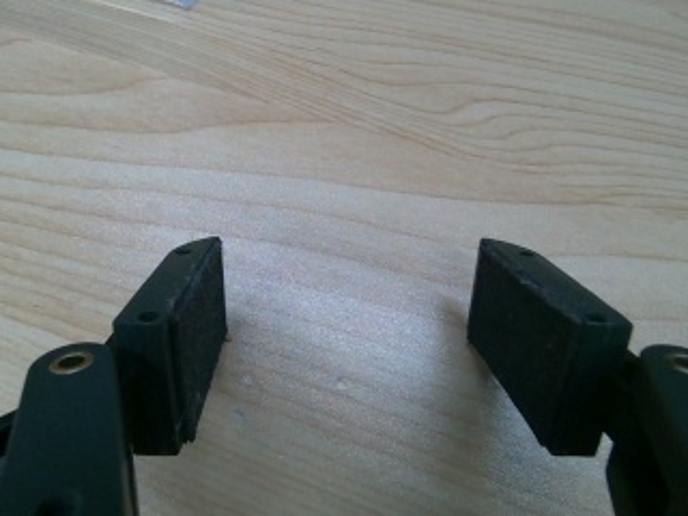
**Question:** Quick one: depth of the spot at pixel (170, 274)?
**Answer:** approx. 3.0 in

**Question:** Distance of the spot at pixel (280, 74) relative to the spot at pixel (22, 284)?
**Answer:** approx. 3.8 in

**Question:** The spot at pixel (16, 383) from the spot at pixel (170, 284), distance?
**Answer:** approx. 2.2 in

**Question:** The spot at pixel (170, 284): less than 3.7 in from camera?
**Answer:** yes

